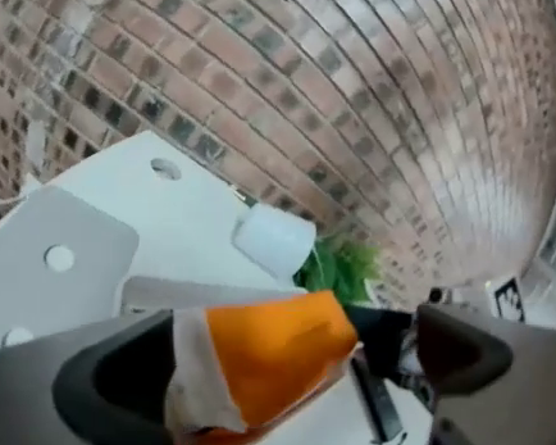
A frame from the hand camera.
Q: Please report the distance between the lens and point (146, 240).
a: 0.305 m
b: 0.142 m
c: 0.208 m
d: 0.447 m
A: c
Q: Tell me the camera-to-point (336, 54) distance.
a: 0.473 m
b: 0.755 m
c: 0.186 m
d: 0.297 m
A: d
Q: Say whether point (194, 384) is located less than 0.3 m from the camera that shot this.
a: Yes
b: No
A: a
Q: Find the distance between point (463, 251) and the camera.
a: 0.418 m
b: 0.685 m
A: b
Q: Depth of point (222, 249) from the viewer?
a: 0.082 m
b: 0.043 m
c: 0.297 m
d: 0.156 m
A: c
